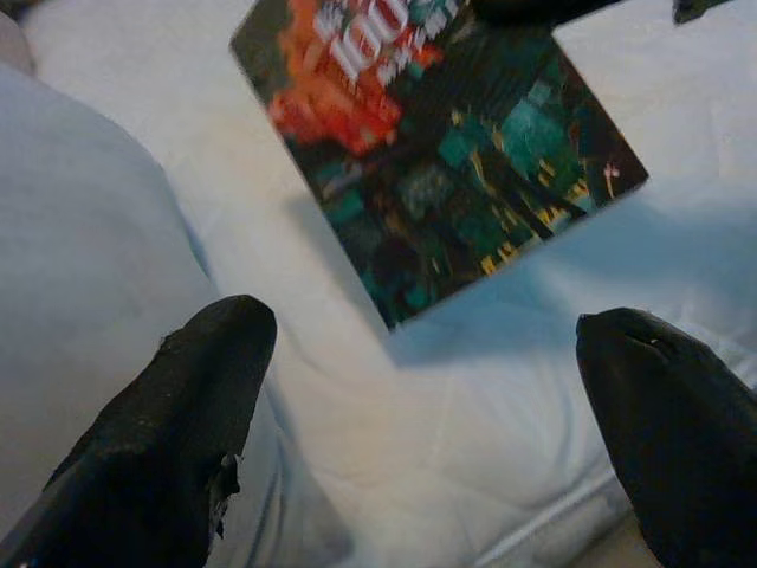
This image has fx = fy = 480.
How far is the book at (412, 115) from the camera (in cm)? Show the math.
True size ≈ 14.7 cm
Opposite edges: (304, 178), (551, 37)
Size in pixels = sqrt((551 - 304)^2 + (178 - 37)^2) = 284 px
Depth = focal length * true size / size in pixels = 480 * 14.7 / 284 = 24.8 cm
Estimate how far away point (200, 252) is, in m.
0.383
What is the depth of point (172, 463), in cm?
6.2
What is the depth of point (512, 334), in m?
0.308
